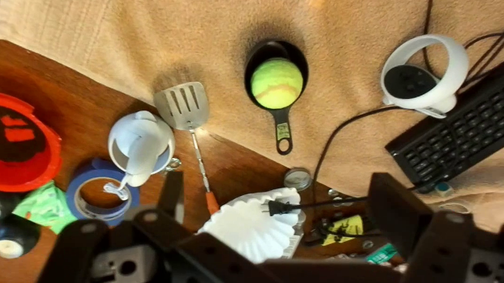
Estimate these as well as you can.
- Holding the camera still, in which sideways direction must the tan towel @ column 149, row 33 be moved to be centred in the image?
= right
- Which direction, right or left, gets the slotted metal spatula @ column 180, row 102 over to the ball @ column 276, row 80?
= right
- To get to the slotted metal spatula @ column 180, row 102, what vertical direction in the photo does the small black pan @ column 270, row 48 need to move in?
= down
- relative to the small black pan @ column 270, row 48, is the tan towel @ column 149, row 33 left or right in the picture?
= left
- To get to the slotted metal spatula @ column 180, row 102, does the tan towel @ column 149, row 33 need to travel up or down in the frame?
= down
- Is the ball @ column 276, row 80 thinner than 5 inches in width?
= yes
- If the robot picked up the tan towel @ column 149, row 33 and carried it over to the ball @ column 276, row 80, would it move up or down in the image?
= down
